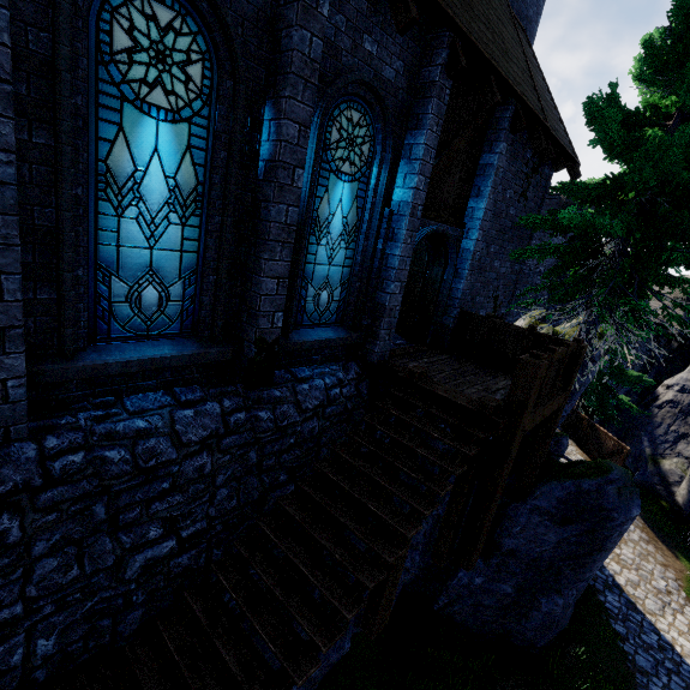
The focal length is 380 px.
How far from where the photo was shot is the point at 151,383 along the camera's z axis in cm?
493

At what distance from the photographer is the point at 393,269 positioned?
7346 millimetres

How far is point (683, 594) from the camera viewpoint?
14308 mm

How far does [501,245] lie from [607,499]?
714 cm

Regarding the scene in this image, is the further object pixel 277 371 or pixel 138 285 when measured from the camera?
pixel 277 371

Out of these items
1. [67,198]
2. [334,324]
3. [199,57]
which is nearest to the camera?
[67,198]

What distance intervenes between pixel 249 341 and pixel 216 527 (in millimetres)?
2780

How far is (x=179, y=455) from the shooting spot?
192 inches

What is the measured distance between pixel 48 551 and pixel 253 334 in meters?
3.28

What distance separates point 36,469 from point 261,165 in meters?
4.29

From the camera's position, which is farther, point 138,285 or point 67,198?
point 138,285

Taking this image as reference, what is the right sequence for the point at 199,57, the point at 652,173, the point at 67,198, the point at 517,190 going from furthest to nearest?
the point at 517,190 → the point at 652,173 → the point at 199,57 → the point at 67,198

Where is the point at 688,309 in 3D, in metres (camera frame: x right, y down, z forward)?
(8.96, -0.95, 10.24)

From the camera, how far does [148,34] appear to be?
12.4ft

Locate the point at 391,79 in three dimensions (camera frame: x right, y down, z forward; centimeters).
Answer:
(75, -432, 623)

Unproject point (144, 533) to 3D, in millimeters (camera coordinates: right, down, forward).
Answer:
(-2478, 2322, 4700)

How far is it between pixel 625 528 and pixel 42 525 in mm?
11495

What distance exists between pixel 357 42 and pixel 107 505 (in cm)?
694

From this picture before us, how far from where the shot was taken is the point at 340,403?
7204 millimetres

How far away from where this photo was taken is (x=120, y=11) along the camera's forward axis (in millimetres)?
3563

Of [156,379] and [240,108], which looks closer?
[240,108]

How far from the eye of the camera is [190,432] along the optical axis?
4923mm

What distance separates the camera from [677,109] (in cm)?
999
